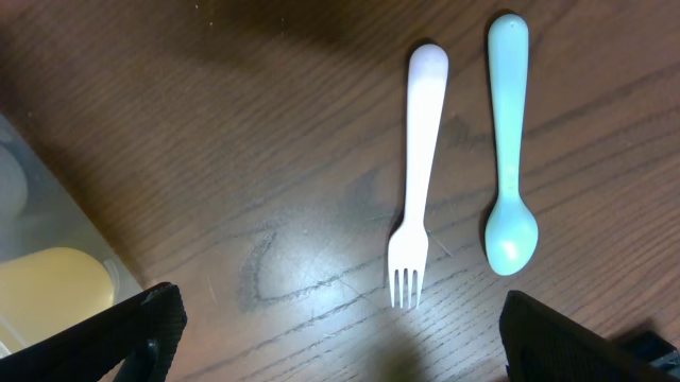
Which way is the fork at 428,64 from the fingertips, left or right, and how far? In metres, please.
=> 0.050 metres right
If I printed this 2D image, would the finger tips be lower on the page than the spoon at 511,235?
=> yes
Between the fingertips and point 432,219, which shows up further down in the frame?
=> the fingertips
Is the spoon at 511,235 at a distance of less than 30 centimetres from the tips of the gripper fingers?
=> yes
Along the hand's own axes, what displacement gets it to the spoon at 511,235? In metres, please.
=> 0.107 metres right / 0.042 metres down / 0.110 metres forward
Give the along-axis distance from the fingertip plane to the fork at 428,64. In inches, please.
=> about 5.1 inches
